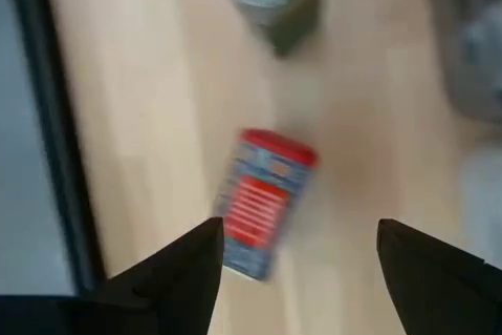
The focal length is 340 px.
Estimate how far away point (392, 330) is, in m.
0.25
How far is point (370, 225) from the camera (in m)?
0.25
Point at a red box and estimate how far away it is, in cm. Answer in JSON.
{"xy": [262, 204], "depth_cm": 18.9}
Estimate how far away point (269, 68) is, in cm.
24.6
